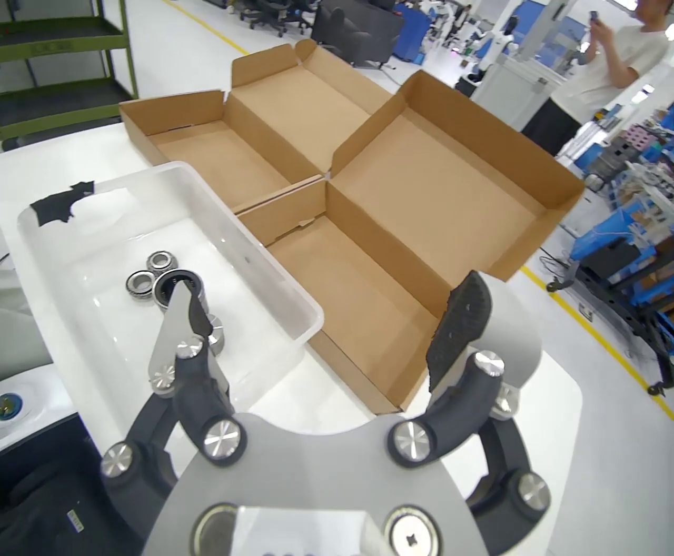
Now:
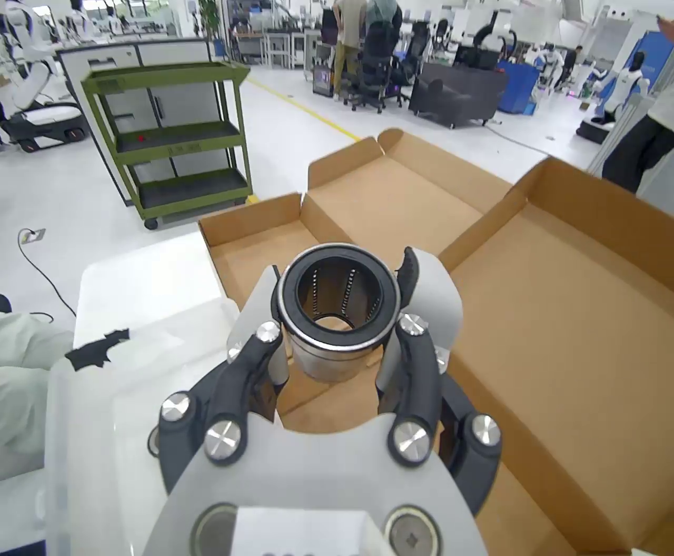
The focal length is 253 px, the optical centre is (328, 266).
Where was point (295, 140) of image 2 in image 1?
[183, 53]
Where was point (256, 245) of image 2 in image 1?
[183, 139]
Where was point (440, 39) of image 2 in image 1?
out of view
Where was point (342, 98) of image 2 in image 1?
[238, 11]
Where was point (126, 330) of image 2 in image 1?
[91, 183]
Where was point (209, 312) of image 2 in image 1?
[167, 174]
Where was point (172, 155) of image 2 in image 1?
[33, 55]
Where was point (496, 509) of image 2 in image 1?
[391, 297]
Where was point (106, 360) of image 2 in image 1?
[71, 215]
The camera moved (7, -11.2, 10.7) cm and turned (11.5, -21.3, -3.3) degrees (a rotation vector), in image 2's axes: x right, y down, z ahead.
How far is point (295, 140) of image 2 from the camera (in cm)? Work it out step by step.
Same point in image 1: (183, 53)
Lens distortion: too large to triangulate
Depth by eye ≈ 238.7 cm
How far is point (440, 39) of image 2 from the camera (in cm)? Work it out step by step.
Same point in image 1: out of view, so can't triangulate
Depth by eye ≈ 300.1 cm
